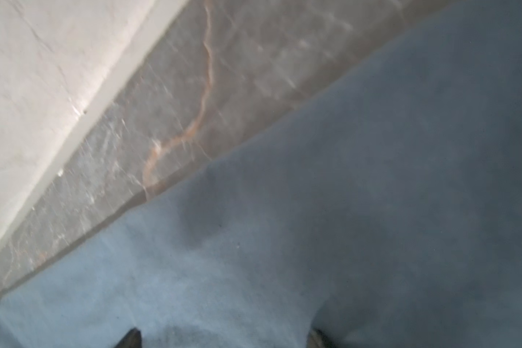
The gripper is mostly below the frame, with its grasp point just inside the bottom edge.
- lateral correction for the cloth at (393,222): right
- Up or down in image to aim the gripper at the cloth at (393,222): up
